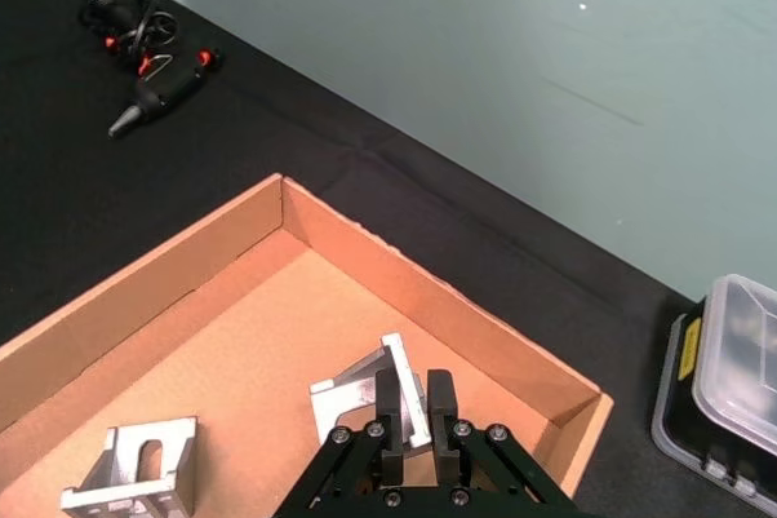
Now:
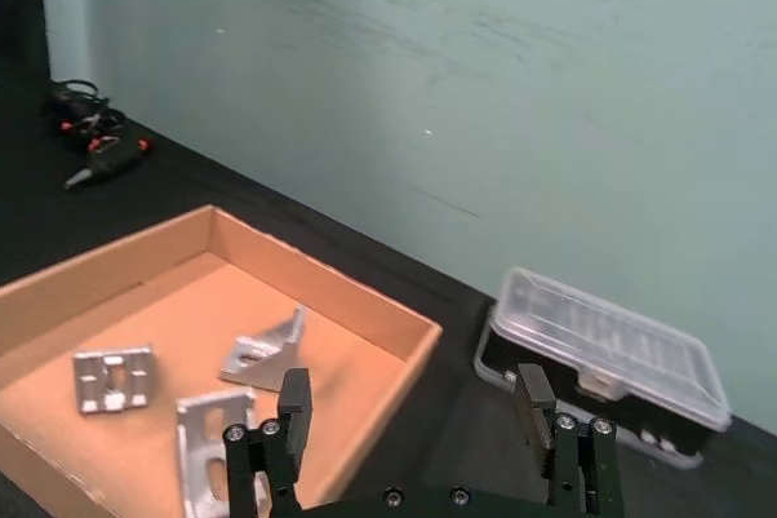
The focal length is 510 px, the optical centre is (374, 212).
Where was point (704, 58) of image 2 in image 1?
out of view
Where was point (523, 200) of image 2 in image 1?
[715, 108]
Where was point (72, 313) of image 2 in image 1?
[103, 351]
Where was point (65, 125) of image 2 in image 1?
[108, 41]
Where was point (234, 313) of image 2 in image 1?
[312, 337]
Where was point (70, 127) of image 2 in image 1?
[114, 43]
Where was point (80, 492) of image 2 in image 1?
out of view
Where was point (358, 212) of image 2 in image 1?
[478, 109]
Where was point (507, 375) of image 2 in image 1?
[711, 466]
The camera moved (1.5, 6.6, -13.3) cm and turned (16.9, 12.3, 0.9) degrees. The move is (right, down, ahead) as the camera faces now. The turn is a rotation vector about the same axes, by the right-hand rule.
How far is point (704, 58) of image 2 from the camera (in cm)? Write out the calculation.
Match in image 1: out of view, so can't triangulate
Depth ≈ 54.5 cm
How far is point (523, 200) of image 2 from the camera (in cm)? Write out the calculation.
Match in image 1: (715, 108)
Lens distortion: small
Corrected for the turn = (715, 108) rotated by (-16.9, -12.3, -0.9) degrees = (570, 259)
Disparity in y = 259 - 200 = 59 px
Pixels from centre = 259 - 212 = 47 px
Depth = (focal length · move down - pixels from centre · move ahead) / disparity = (510 · 6.6 - 47 · (-13.3)) / 59 = (3366 - (-625.1)) / 59 = 3991.1 / 59 = 67.6 cm
